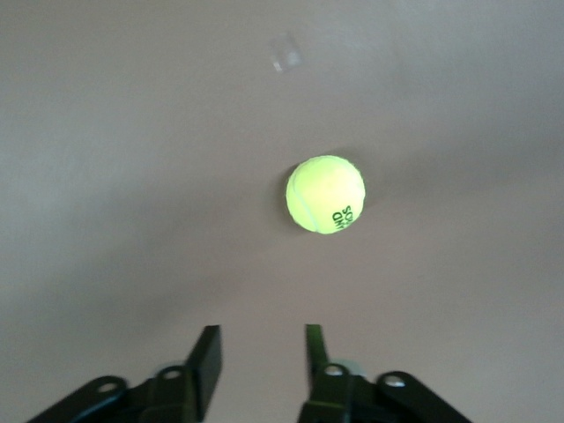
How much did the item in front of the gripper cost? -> Can't tell from the photo.
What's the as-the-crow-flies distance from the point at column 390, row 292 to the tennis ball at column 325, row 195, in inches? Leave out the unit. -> 6
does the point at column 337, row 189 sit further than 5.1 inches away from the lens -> yes
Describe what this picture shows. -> A yellow-green tennis ball sits on a plain grey surface, with the two black fingers of a gripper at the bottom edge and a small clear patch near the top.
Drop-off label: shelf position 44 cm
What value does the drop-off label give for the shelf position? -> The label gives a shelf position of 44 cm.
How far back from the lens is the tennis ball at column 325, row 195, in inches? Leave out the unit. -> 11
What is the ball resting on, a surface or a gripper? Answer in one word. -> Surface
